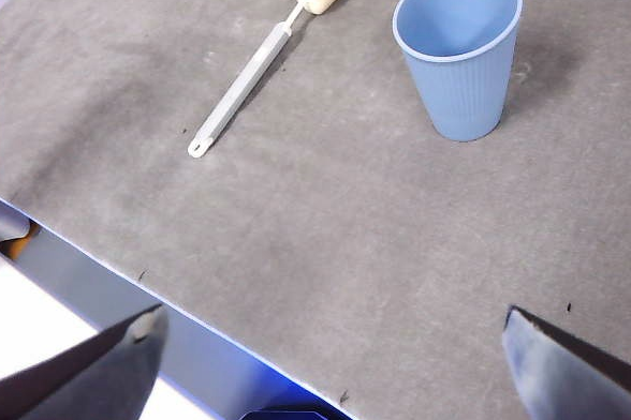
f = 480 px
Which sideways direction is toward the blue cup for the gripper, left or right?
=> right
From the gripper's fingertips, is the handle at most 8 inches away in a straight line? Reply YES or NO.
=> NO
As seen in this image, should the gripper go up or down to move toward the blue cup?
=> up
